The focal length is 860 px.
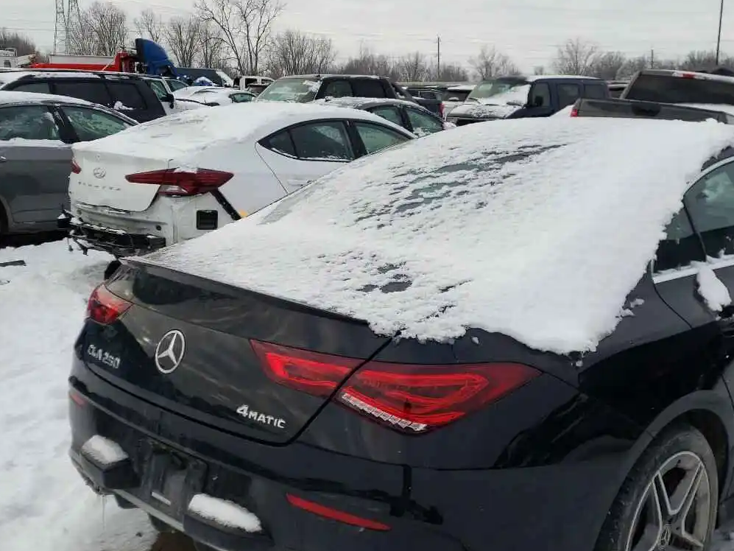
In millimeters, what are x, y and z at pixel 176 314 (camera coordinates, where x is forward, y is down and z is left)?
(2618, 119, 562)

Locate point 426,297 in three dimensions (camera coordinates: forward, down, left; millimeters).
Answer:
(2354, 60, -164)

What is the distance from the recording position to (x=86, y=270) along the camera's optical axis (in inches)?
316

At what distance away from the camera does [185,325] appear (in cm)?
257

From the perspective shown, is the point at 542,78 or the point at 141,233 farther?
the point at 542,78

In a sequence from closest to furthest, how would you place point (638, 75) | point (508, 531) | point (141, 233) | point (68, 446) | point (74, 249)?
point (508, 531) → point (68, 446) → point (141, 233) → point (74, 249) → point (638, 75)

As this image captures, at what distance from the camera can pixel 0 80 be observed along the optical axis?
16407 mm

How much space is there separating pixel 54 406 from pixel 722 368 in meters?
3.49

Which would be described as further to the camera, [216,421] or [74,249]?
[74,249]

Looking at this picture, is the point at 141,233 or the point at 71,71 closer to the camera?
the point at 141,233

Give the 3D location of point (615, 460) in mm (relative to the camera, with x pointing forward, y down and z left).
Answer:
(2300, 507, -682)

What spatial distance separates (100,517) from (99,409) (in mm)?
933

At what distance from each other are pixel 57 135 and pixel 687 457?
26.7 ft

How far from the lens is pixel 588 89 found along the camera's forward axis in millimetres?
18091

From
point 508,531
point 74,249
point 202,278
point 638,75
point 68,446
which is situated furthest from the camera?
point 638,75

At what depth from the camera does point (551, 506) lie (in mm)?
2199

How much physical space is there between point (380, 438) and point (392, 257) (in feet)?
2.39

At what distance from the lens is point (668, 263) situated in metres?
2.65

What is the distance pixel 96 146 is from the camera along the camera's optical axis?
7.41 metres

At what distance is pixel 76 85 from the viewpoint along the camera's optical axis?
12.6 meters

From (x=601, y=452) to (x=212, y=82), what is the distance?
44979mm

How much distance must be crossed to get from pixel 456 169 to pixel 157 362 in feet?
4.40

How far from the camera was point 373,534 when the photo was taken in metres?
2.12
